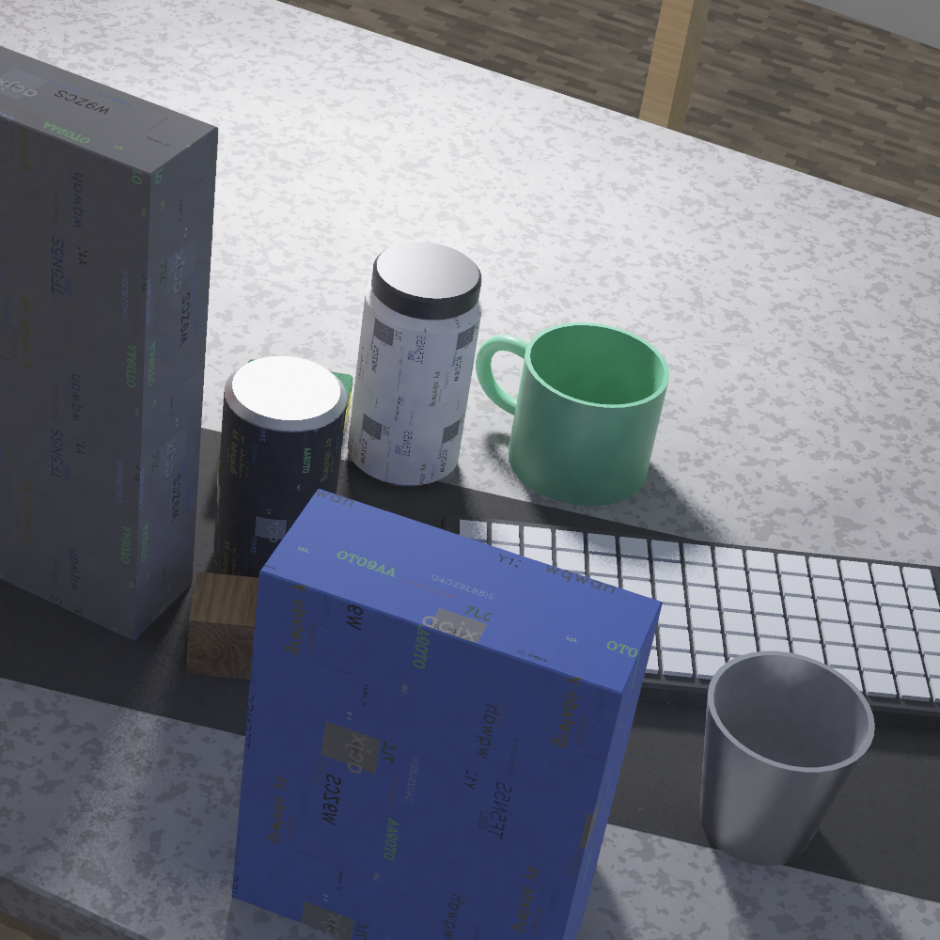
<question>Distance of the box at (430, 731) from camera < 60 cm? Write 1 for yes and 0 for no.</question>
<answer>0</answer>
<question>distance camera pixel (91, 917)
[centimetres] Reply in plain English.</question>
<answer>The depth is 94.1 cm.</answer>
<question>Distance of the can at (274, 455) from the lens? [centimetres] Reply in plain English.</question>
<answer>That's 106.6 cm.</answer>
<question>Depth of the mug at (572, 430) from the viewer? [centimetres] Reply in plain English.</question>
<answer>Its depth is about 119.7 cm.</answer>
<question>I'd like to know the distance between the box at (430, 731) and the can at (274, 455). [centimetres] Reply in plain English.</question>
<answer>That's roughly 26.1 cm.</answer>
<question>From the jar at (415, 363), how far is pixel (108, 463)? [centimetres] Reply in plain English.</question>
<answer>The distance is about 21.2 cm.</answer>
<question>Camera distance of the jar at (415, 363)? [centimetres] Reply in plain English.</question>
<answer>It's roughly 115.8 cm from the lens.</answer>
